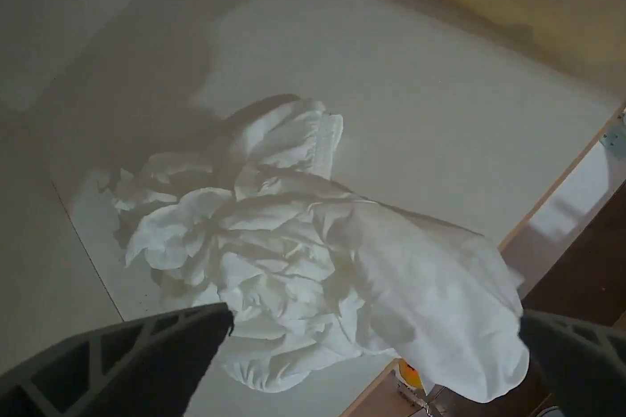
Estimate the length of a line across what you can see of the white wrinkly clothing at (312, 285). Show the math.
Actual size ~ 15.0 cm
Edges: (235, 379), (381, 204)
Size in pixels = sqrt((381 - 235)**2 + (379 - 204)**2) = 228 px
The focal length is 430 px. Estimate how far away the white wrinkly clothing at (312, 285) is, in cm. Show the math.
Distance from the camera = focal length * actual size / size in pixels = 430 * 15.0 / 228 = 28.3 cm
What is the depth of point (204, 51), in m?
0.431
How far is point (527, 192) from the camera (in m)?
0.291
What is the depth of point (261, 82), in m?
0.393
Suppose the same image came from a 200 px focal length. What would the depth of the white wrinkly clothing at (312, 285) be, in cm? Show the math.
Distance from the camera = focal length * actual size / size in pixels = 200 * 15.0 / 228 = 13.2 cm
